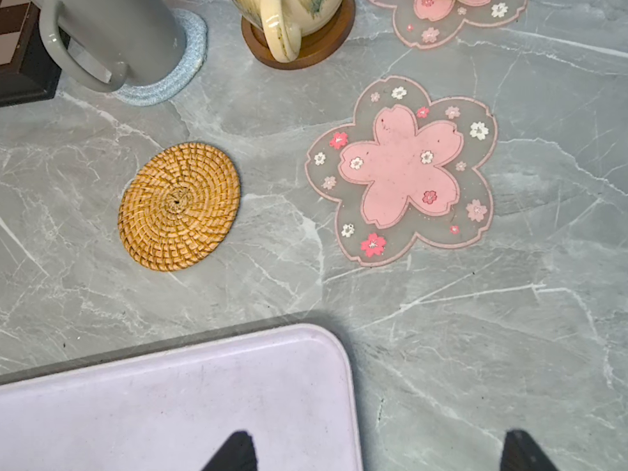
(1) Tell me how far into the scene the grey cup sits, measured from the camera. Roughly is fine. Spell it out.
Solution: Thirty-six centimetres.
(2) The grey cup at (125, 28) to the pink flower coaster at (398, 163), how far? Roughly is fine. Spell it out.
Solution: Twenty-five centimetres.
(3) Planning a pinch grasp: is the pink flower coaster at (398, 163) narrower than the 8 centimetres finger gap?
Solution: No.
